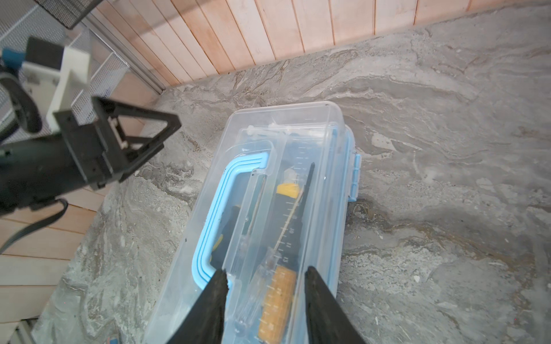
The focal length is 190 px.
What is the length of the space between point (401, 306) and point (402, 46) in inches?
14.35

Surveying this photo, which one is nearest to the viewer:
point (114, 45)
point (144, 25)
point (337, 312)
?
point (337, 312)

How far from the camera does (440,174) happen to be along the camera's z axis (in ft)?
0.751

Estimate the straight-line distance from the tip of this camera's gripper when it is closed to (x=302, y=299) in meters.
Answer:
0.053

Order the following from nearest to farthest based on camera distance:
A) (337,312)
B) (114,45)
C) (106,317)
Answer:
1. (337,312)
2. (106,317)
3. (114,45)

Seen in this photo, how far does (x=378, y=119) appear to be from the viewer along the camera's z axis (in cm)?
29.2

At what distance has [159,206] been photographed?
43.5cm

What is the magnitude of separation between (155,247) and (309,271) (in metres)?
0.394

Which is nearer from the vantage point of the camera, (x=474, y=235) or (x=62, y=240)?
(x=474, y=235)

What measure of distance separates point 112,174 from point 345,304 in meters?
0.272

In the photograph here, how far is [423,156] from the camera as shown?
24.5cm

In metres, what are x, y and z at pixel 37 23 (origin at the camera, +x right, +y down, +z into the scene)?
(-0.477, -0.290, 0.408)

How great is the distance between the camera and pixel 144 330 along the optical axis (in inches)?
12.55

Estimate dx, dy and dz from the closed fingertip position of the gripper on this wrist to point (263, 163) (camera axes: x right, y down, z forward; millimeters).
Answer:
(2, -55, 95)

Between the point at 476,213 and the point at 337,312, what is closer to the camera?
the point at 337,312

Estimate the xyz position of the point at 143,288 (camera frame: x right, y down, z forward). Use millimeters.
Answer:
(-219, 209, 357)

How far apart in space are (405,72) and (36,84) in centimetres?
46.9

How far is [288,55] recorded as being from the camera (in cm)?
48.8

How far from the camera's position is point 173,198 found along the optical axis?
1.400ft

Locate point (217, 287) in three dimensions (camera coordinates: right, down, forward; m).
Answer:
(-0.018, 0.046, 0.079)

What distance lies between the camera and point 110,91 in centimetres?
53.1

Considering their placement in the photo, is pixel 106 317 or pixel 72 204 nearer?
pixel 106 317

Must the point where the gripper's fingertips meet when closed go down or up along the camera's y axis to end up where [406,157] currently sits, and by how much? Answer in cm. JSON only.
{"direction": "up", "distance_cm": 6.4}

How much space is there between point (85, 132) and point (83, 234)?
0.599m

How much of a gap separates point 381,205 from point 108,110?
0.313 m

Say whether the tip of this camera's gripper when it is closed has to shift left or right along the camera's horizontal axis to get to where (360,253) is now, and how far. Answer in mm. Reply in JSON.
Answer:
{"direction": "right", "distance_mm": 120}

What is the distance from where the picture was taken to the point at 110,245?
45.6 cm
